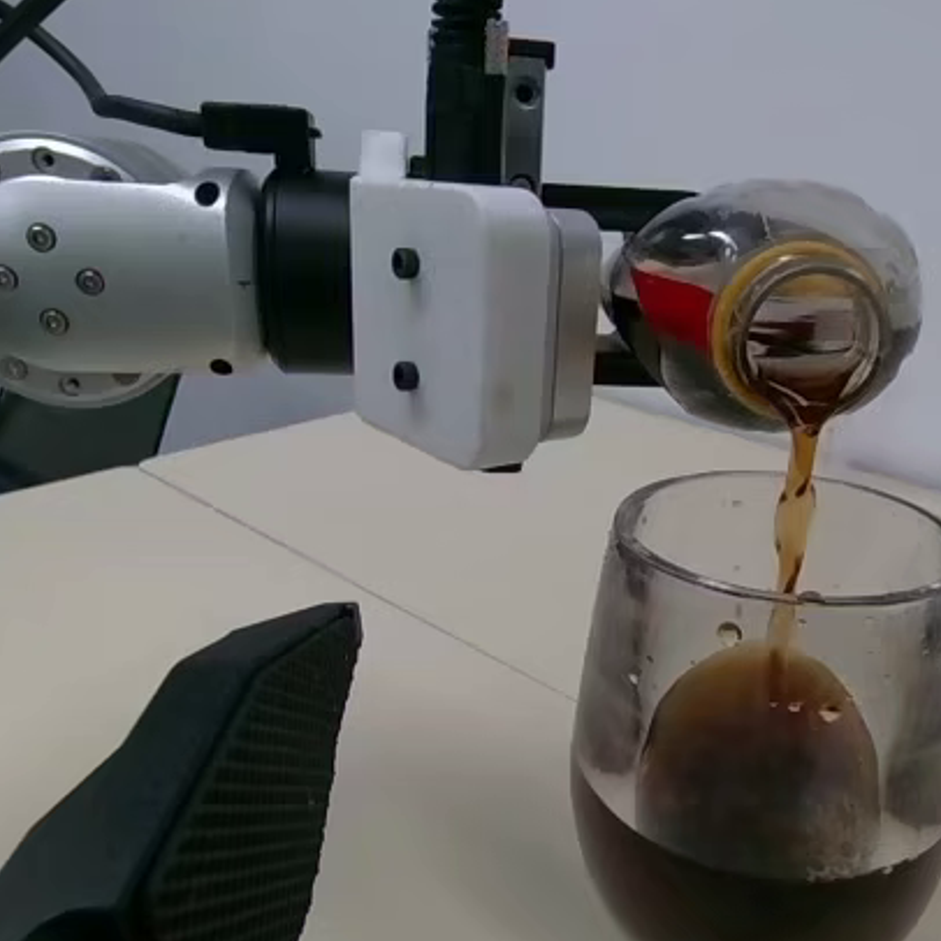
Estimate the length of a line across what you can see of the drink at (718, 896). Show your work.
Physical span: about 5.8 cm
Edge pixels: (592, 874), (909, 931)
Span in pixels = sqrt((909 - 592)^2 + (931 - 874)^2) = 322 px
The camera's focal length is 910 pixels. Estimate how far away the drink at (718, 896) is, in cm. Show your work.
Distance = focal length * physical span / span in pixels = 910 * 5.8 / 322 = 16.4 cm
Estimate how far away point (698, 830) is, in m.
0.152
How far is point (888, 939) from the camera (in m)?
0.159
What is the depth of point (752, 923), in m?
0.151
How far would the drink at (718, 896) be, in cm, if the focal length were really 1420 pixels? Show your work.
Distance = focal length * physical span / span in pixels = 1420 * 5.8 / 322 = 25.6 cm
